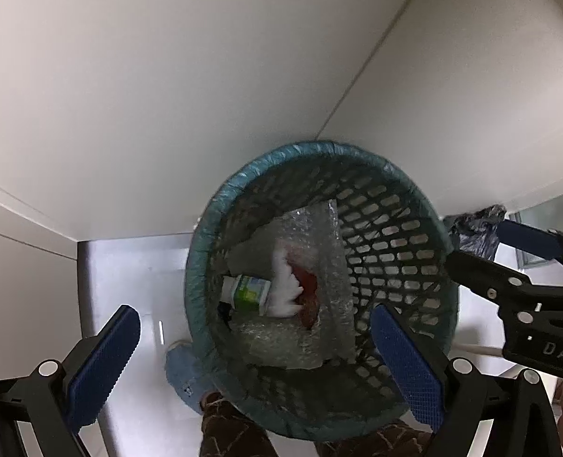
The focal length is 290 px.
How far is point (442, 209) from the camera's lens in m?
0.707

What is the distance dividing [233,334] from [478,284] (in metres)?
0.314

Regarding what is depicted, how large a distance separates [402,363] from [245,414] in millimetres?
148

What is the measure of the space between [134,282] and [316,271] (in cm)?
51.0

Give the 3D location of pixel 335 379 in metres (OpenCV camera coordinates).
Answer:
(0.070, 0.183, 0.314)

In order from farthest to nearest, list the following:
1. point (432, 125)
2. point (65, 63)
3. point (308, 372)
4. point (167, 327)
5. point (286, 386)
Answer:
point (167, 327)
point (308, 372)
point (286, 386)
point (432, 125)
point (65, 63)

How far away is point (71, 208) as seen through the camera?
35.1cm

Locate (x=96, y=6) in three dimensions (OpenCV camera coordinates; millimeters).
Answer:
(-88, -113, 89)

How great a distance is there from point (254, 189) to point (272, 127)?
0.198 ft

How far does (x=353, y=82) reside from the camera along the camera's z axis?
19.6cm

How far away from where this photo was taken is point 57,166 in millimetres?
232

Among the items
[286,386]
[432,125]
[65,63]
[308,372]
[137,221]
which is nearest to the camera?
[65,63]

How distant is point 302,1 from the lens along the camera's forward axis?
0.119 m

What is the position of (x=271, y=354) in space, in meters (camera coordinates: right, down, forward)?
(-0.011, 0.170, 0.363)

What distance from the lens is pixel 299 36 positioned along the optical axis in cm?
14.6

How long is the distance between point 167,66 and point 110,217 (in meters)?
0.363

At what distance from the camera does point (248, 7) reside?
0.392ft

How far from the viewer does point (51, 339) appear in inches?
14.99

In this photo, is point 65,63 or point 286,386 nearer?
point 65,63

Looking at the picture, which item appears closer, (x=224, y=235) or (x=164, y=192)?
(x=224, y=235)

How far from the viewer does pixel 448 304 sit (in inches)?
10.65

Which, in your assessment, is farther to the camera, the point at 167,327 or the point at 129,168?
the point at 167,327

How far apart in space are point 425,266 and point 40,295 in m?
0.599
